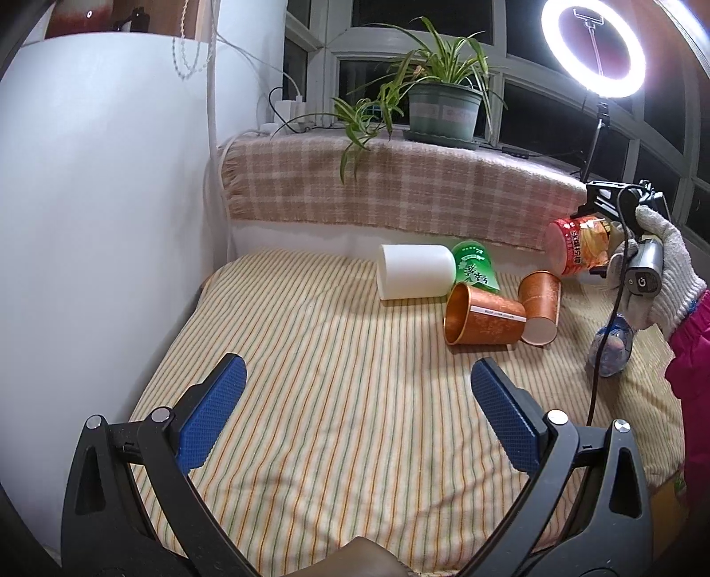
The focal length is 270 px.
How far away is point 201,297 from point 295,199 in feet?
0.71

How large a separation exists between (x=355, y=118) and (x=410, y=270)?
218 millimetres

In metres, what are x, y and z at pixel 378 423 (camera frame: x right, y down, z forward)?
(0.021, 0.128, 0.220)

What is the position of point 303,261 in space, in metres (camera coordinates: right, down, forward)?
(-0.087, -0.031, 0.448)

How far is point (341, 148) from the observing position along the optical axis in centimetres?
36.5

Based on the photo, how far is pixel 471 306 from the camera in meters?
0.26

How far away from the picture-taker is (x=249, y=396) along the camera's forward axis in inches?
9.25

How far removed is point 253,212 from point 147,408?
0.35m

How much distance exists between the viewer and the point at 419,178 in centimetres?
37.3

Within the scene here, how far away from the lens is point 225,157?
1.267 feet

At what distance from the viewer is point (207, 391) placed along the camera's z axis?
7.6 cm

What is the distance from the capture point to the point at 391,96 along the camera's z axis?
1.017 ft

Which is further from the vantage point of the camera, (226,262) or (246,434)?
(226,262)

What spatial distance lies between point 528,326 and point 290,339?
29.0 centimetres

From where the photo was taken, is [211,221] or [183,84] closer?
[183,84]

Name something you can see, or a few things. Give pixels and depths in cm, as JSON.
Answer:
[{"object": "white cup", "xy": [415, 272], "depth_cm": 33.5}, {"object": "green cup", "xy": [474, 266], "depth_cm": 34.0}, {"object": "plaid-covered ledge", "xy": [399, 191], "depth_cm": 38.8}, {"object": "potted plant", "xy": [443, 111], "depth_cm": 39.4}, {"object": "striped bed cover", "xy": [310, 377], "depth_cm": 26.3}]

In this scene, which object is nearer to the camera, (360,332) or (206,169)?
(360,332)

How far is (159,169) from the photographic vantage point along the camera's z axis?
275mm
